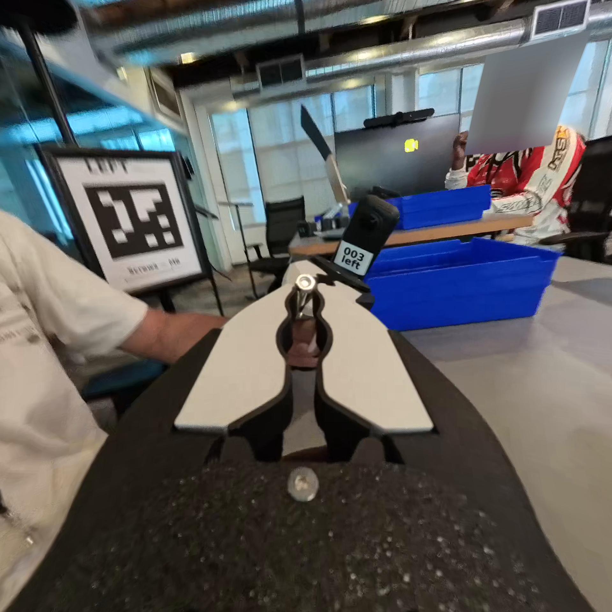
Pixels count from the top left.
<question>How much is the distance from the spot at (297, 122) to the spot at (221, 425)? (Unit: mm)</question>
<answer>Roughly 5436 millimetres in a straight line.</answer>
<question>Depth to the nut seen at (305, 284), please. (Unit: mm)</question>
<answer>Estimated at 127 millimetres.</answer>
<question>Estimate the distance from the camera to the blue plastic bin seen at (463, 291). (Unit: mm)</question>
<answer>Somewhere near 391 millimetres.</answer>
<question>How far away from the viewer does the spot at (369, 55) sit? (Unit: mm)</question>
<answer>Around 3540 millimetres.</answer>
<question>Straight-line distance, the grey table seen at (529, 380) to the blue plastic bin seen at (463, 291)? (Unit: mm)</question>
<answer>roughly 148 millimetres</answer>
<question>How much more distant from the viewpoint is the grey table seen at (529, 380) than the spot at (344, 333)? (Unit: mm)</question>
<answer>Looks like 194 millimetres.</answer>
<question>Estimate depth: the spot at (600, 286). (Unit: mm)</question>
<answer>I'd estimate 484 millimetres.</answer>
